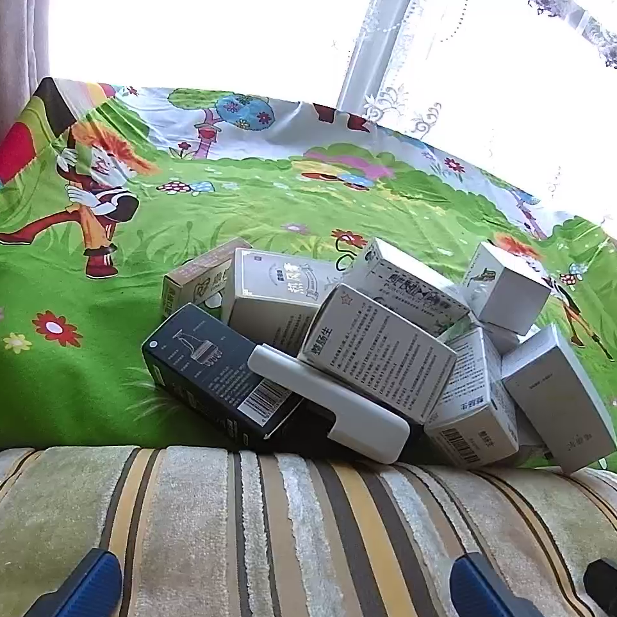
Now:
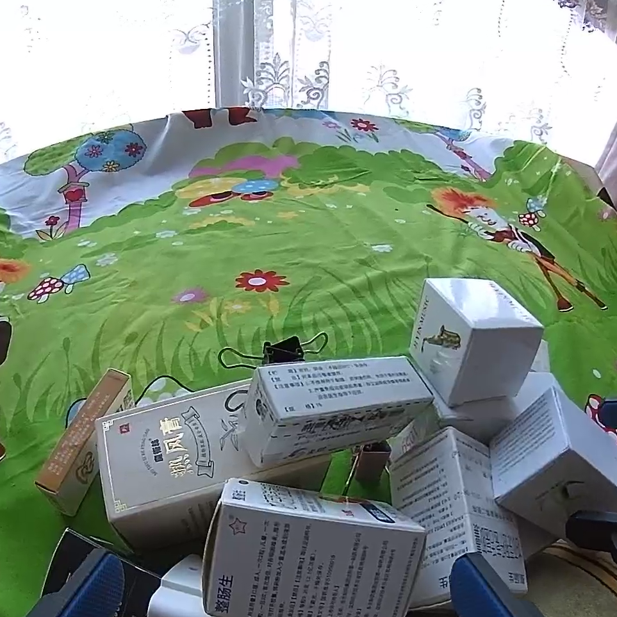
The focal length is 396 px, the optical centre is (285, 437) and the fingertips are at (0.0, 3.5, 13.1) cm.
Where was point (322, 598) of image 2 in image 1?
[383, 368]
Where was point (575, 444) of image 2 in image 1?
[561, 348]
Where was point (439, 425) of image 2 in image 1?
[471, 327]
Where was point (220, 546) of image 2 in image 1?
[332, 307]
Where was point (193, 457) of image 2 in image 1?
[304, 286]
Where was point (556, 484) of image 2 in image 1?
[545, 377]
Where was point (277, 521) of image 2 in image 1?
[370, 305]
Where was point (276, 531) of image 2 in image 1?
[368, 311]
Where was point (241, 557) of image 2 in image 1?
[341, 319]
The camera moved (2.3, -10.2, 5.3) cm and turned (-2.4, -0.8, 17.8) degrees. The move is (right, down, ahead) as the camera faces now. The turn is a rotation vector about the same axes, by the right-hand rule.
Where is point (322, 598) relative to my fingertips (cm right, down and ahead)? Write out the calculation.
Match in image 1: (383, 368)
Lens distortion: small
Without the rotation = (383, 368) rotated by (2.4, 0.8, -17.8) degrees = (361, 323)
Shift in y = 323 − 598 = -275 px
Pixels from centre = 323 − 437 = -114 px
Depth = (focal length × move down − pixels from centre × move ahead) / shift = (396 × (-10.2) − (-114) × 5.3) / (-275) = (-4039.2 − (-604.2)) / (-275) = -3435 / (-275) = 12.5 cm
Right of the camera ≈ 1.3 cm
Down from the camera ≈ 5.4 cm
Offset = (right, down, depth) − fingertips = (1.3, 5.4, 12.5) − (0.0, 3.5, 13.1) = (1.3, 1.9, -0.6) cm
Would closing now pinch that exact spot? maybe
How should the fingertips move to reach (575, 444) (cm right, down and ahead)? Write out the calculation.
Match in image 1: (561, 348)
Lens distortion: too large to triangulate
Depth ≈ 11.5 cm
Right of the camera ≈ 10.5 cm
Down from the camera ≈ 0.2 cm
Offset = (right, down, depth) − fingertips = (10.5, 0.2, 11.5) − (0.0, 3.5, 13.1) = (10.5, -3.3, -1.6) cm
Would closing now pinch that exact spot? no
